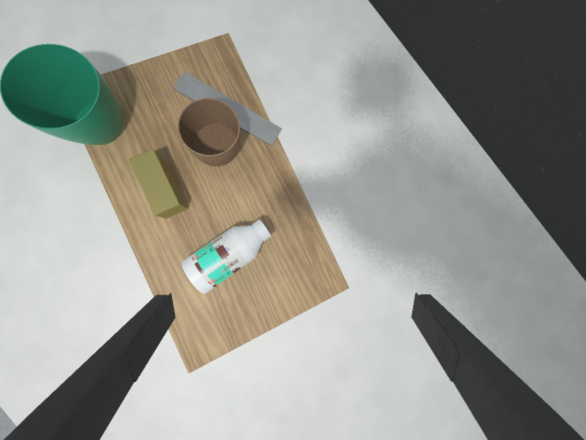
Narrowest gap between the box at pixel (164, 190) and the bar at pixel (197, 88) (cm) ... 10.0 centimeters
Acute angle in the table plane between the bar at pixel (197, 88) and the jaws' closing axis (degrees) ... 29°
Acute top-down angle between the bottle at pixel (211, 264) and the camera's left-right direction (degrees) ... 36°
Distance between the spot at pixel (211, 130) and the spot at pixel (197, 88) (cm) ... 6.9 centimeters
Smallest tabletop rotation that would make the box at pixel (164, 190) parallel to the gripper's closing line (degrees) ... 64°
